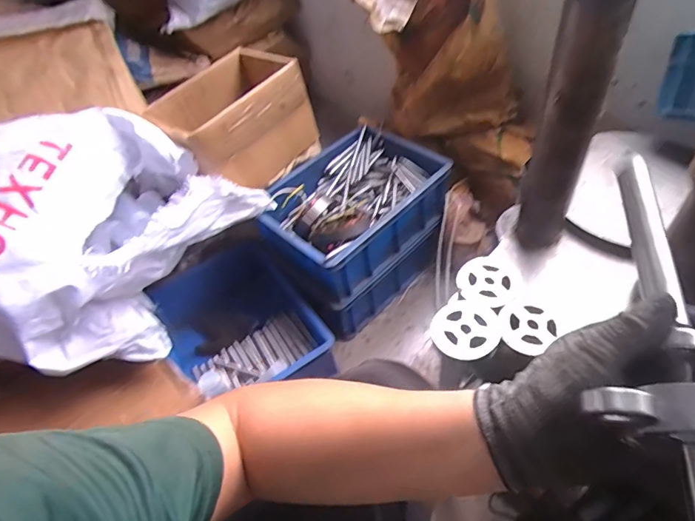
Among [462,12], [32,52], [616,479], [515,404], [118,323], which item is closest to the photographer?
[515,404]

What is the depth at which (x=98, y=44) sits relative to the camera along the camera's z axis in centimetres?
138.6

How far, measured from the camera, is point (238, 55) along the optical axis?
1079mm

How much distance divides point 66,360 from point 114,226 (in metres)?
0.283

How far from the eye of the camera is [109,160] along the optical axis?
2.974 ft

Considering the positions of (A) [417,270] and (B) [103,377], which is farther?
(A) [417,270]

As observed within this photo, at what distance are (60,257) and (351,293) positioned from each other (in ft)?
1.760

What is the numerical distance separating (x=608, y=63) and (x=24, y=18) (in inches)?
57.09

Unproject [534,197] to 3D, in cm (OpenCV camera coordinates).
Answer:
(25.7, -8.6, 57.9)

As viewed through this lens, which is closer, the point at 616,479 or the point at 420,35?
the point at 616,479

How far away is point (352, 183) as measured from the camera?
1106 millimetres

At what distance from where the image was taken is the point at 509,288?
21.28 inches

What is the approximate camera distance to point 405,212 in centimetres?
97.4

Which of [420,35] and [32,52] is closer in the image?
[420,35]

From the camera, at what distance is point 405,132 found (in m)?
1.193

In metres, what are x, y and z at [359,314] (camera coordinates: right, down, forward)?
(0.032, 0.129, 1.051)

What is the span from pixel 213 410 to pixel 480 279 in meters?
0.353

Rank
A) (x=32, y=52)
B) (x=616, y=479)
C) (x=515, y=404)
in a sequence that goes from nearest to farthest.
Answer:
(x=515, y=404) → (x=616, y=479) → (x=32, y=52)

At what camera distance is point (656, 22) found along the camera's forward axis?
85.6 cm

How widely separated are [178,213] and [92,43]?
913 millimetres

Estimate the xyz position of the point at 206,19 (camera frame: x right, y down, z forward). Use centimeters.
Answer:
(-43.3, -75.4, 141.3)

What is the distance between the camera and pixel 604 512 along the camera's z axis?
0.696 meters

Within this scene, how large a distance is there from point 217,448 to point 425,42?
1.071 metres
